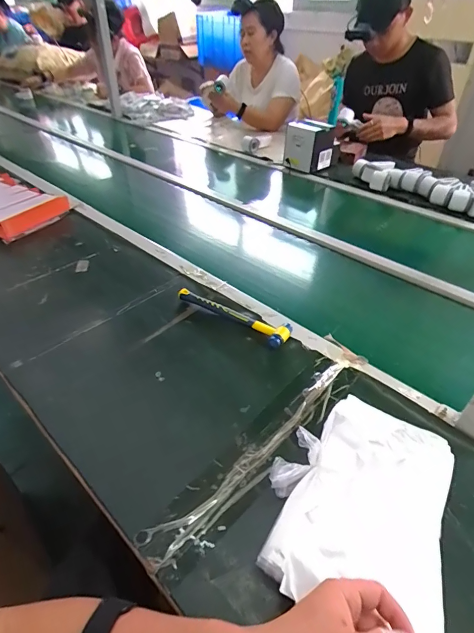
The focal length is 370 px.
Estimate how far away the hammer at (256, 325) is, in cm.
72.0
